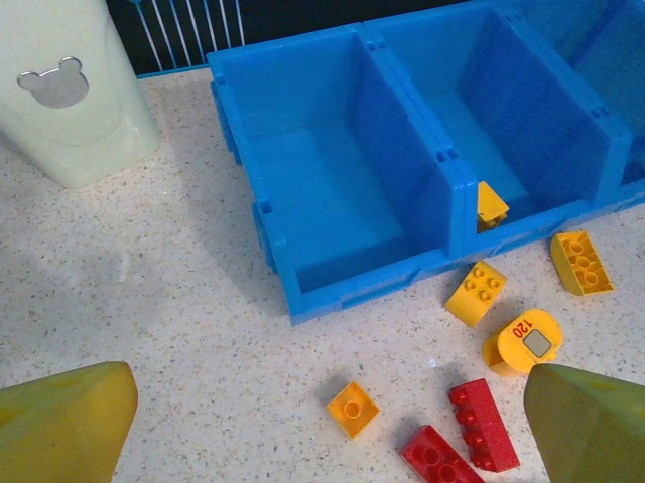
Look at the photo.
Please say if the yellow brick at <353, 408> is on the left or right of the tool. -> Right.
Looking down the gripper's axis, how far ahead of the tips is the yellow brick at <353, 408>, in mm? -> Approximately 149 mm.
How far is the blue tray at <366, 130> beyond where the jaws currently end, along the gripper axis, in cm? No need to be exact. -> Approximately 36 cm.
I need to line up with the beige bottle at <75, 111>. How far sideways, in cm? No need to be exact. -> Left by 22 cm.
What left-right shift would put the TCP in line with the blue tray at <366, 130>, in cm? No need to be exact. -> Right by 4 cm.
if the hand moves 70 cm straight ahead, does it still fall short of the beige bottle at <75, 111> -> No.
